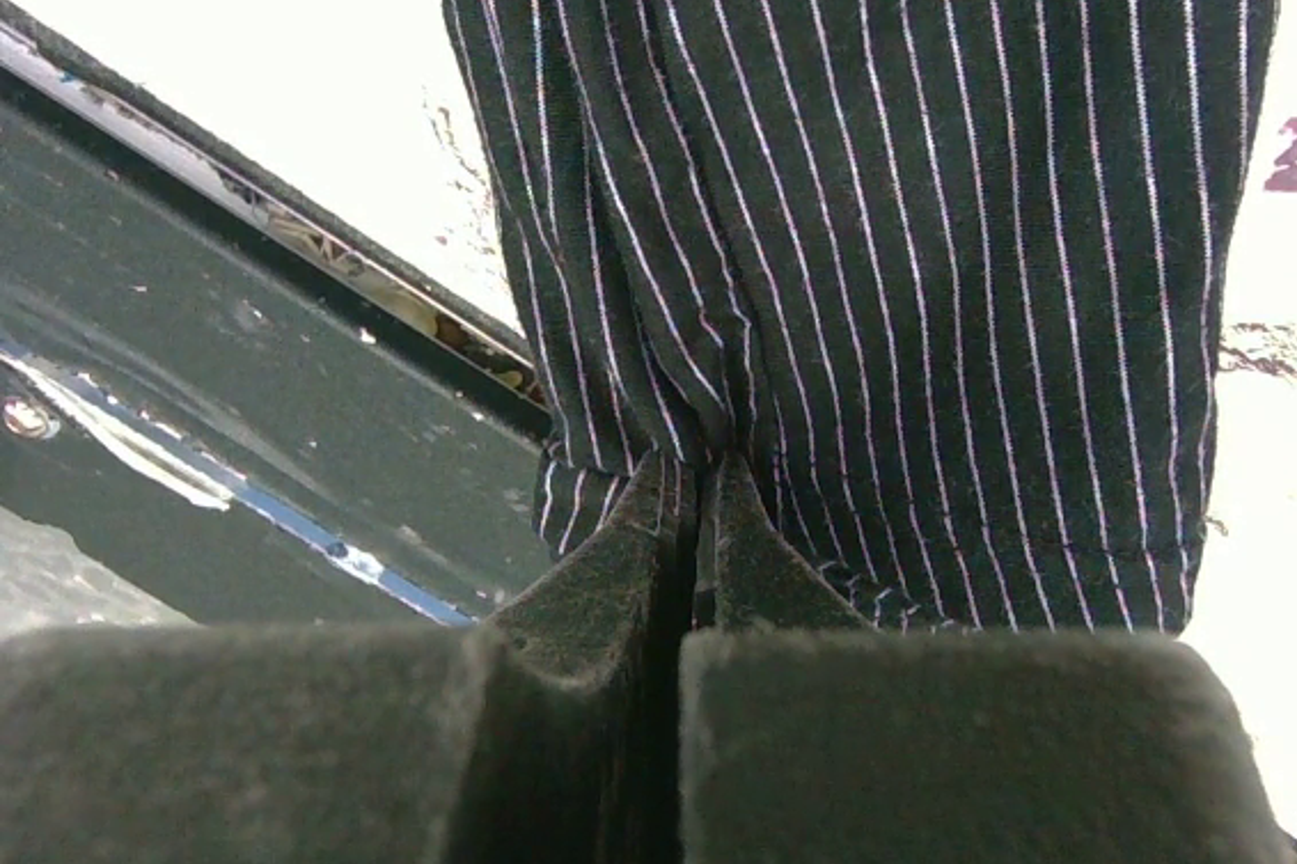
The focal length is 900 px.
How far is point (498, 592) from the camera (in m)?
0.20
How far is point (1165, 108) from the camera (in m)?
0.10
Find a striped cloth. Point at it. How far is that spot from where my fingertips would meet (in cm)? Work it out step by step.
Where the fingertips would meet: at (705, 475), depth ≈ 14.9 cm
Striped cloth: at (867, 97), depth ≈ 10.4 cm
Ahead = object depth - fingertip depth = 10.4 - 14.9 = -4.5 cm
Right of the fingertips ≈ 2.1 cm
Down from the fingertips ≈ -5.0 cm
Total distance = sqrt(ahead^2 + right^2 + down^2) = sqrt((-4.5)^2 + 2.1^2 + (-5.0)^2) = 7.0 cm
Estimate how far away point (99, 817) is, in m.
0.03
